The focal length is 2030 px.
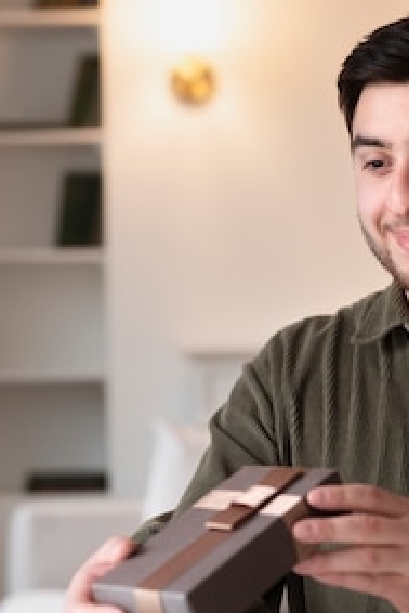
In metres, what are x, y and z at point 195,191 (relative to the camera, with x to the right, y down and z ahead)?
(-0.02, -0.33, 5.86)

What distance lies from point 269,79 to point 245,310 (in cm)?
67

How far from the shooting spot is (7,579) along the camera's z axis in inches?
233

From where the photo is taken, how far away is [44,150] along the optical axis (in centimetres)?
609

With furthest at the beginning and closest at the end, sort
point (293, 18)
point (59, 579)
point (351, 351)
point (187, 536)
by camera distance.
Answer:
point (293, 18) → point (59, 579) → point (351, 351) → point (187, 536)

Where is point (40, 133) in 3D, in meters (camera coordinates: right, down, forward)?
(-0.47, -0.50, 5.82)

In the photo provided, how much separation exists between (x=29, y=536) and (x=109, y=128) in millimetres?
1370

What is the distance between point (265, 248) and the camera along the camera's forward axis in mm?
5876

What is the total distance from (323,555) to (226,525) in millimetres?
72

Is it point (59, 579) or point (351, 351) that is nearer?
point (351, 351)

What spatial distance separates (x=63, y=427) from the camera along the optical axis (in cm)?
611

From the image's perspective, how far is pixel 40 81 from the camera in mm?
6089

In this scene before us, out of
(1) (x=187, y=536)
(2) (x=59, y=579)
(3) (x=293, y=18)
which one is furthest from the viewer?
(3) (x=293, y=18)

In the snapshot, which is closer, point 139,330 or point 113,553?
point 113,553

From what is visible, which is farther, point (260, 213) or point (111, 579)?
point (260, 213)

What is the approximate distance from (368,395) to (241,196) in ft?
12.7

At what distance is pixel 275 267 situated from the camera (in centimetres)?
588

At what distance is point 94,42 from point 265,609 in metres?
4.34

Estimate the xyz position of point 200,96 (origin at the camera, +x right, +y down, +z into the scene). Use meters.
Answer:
(-0.01, -0.60, 5.78)

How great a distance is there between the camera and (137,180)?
19.2 feet

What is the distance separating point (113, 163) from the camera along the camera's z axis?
19.1 ft

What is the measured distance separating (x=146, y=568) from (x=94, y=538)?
3545 millimetres

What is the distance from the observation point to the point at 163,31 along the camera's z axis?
229 inches
